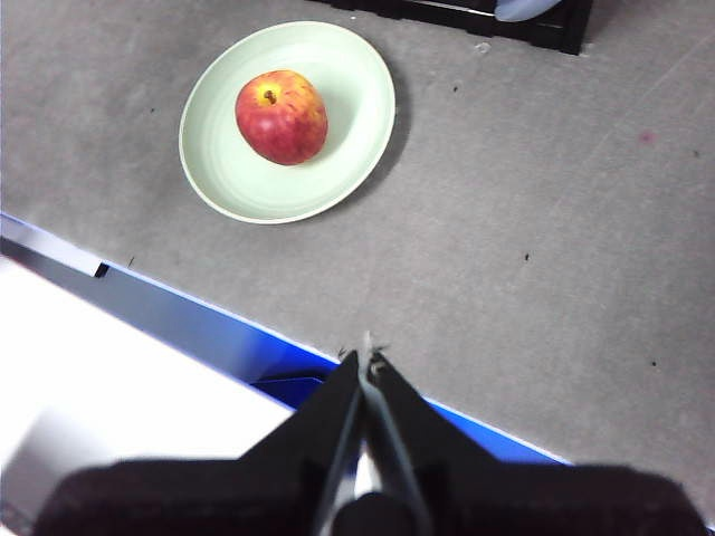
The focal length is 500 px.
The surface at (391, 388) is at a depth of eleven centimetres.
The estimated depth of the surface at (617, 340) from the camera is thirty-six centimetres.
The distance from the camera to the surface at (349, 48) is forty-six centimetres.
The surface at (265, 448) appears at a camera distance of eight centimetres.
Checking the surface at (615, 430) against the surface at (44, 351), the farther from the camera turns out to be the surface at (44, 351).
